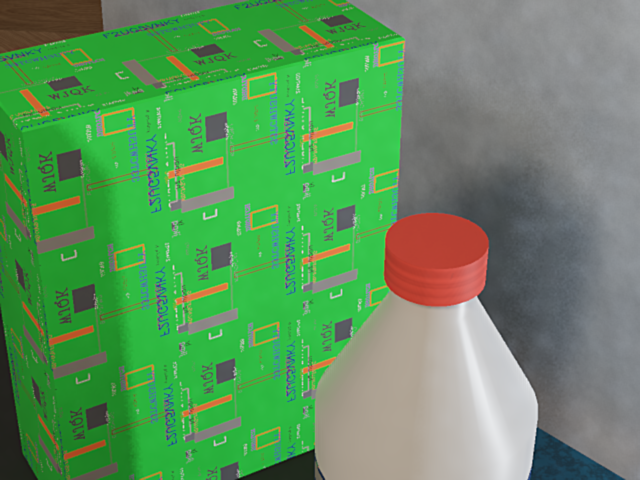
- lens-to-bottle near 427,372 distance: 384 millimetres
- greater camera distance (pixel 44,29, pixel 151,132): pixel 44,29
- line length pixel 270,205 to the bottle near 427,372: 151 millimetres
